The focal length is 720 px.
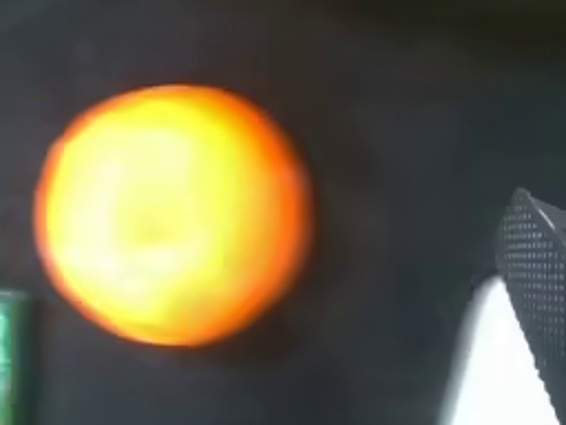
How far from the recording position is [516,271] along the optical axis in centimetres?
13.0

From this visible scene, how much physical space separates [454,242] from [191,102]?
9.5cm

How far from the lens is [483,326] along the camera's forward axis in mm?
229

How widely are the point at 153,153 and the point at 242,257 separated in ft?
0.116

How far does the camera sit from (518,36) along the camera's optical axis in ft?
0.737

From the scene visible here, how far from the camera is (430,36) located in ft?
0.740

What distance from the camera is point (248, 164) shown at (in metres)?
0.186

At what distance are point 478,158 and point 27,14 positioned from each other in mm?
150

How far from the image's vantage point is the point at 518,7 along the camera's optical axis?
22.4cm

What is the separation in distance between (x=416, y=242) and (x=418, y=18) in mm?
67

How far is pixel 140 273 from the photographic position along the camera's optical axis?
186mm

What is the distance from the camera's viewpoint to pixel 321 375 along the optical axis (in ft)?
0.777

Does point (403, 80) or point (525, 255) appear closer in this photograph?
point (525, 255)

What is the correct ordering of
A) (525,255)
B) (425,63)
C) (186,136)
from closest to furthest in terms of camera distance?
(525,255)
(186,136)
(425,63)

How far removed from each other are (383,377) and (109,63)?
13.5 cm

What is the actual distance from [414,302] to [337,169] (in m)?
0.048

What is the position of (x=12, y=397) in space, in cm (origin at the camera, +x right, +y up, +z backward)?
(-9.4, -6.4, -23.7)

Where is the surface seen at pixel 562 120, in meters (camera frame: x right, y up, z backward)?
(0.081, 0.027, -0.227)

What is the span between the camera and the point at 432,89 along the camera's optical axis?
0.227 m

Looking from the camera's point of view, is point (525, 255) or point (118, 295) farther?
point (118, 295)

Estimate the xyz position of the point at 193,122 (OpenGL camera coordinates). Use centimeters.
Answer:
(-2.4, 2.3, -18.6)

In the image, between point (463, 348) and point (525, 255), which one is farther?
point (463, 348)

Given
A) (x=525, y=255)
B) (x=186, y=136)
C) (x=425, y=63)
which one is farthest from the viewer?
(x=425, y=63)
